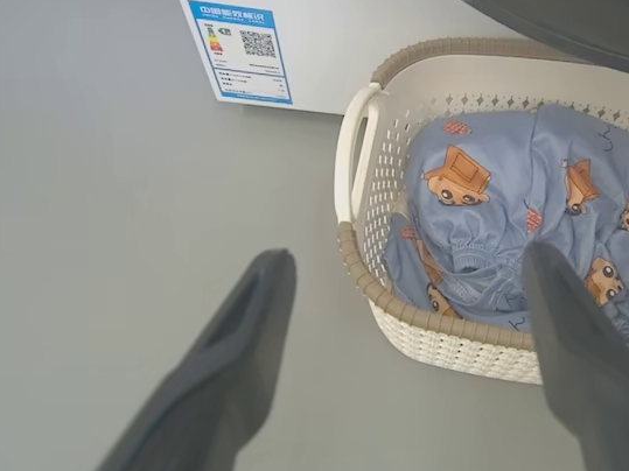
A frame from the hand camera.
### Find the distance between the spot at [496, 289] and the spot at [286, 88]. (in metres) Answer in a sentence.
It's about 0.255 metres.

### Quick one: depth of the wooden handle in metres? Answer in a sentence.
I don't see a wooden handle.

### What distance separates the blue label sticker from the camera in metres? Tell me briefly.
0.476 metres.

